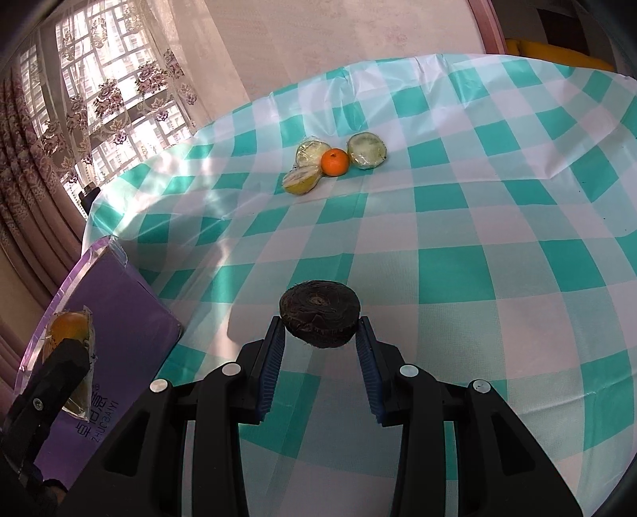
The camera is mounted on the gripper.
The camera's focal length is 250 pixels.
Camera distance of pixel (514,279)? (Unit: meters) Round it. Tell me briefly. Pixel (514,279) lies at roughly 0.14 meters from the camera.
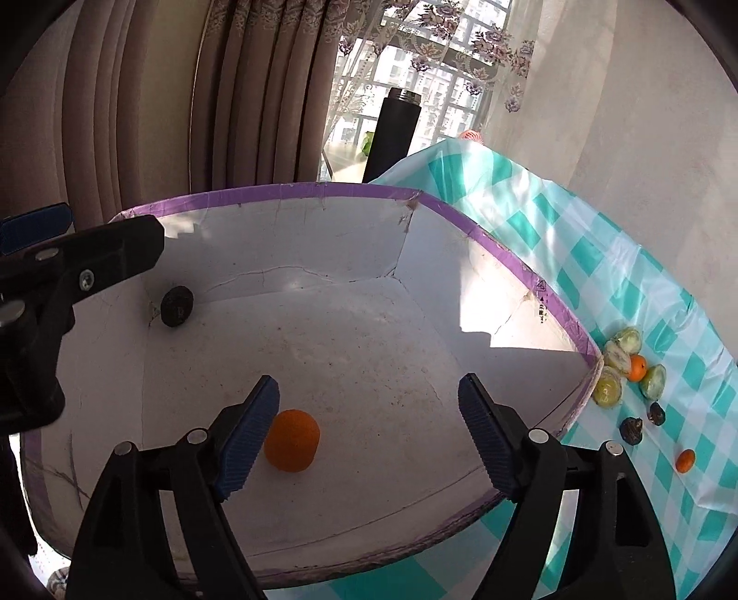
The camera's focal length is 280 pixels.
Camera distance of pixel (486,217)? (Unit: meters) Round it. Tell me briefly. Pixel (486,217) lies at roughly 0.35 meters from the camera.
